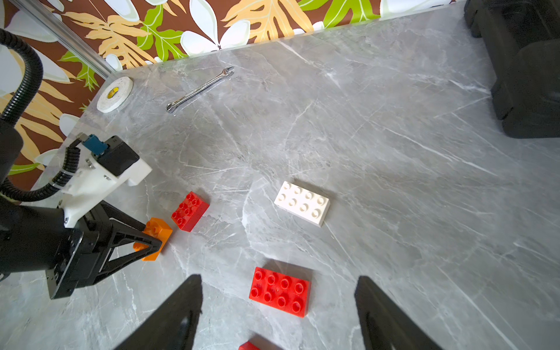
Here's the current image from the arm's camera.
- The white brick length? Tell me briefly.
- The object referred to as the white brick is roughly 66 millimetres long.
